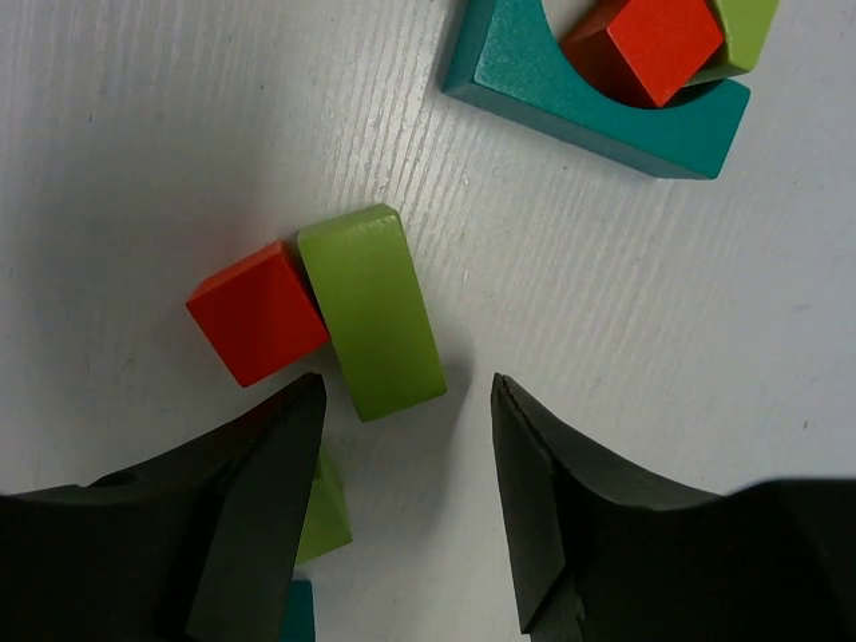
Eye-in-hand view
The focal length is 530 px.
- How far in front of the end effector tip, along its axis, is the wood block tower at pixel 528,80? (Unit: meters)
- About 0.04 m.
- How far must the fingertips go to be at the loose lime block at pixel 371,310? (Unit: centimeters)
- About 3 cm.
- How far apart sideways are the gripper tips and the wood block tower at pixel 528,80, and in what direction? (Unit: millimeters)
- 29 mm to the right.
